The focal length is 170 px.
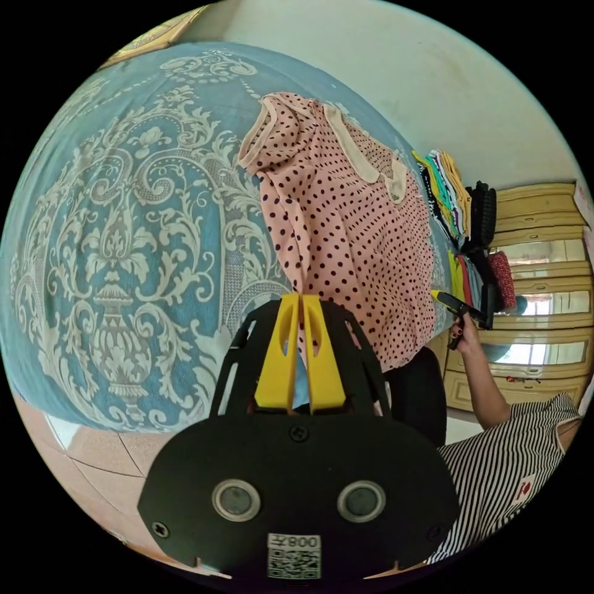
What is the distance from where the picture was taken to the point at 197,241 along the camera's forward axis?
6.54 inches

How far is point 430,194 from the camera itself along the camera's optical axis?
2.098 feet

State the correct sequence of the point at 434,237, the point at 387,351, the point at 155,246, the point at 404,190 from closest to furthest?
1. the point at 155,246
2. the point at 387,351
3. the point at 404,190
4. the point at 434,237

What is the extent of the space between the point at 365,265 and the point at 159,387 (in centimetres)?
34.2

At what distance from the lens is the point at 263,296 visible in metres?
0.203

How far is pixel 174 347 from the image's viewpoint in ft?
0.487

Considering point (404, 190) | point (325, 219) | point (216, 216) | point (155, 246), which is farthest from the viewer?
point (404, 190)

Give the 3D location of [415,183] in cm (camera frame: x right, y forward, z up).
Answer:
(43.4, 47.1, 44.3)

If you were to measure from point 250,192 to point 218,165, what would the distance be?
2.45 inches

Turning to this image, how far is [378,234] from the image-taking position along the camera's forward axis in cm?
31.8

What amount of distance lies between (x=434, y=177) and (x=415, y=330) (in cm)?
85.2

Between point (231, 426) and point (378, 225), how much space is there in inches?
15.44

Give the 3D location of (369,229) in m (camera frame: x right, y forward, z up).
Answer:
(0.138, 0.309, 0.142)

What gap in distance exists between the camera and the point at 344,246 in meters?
0.270

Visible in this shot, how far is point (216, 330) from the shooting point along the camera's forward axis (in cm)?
17.3

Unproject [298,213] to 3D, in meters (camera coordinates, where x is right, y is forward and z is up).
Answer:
(-0.001, 0.210, 0.116)

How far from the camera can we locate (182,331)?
0.154m

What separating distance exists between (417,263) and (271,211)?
1.424ft

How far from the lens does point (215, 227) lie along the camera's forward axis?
176 mm

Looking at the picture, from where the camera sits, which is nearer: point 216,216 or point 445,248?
point 216,216

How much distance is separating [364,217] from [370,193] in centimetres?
6.4
